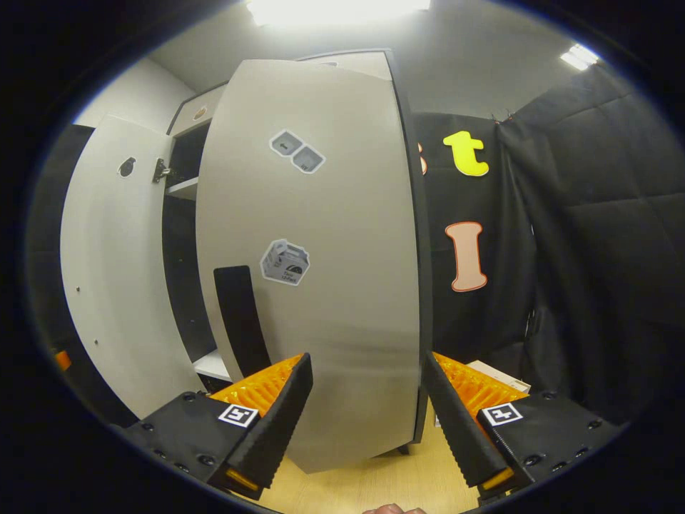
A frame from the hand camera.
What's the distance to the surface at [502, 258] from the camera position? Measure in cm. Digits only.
76.9

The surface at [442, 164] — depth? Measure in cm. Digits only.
78.7

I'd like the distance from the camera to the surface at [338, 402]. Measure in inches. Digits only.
10.8

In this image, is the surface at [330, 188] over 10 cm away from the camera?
Yep.

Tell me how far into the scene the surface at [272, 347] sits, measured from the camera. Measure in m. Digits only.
0.268

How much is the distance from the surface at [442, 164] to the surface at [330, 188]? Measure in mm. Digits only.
751

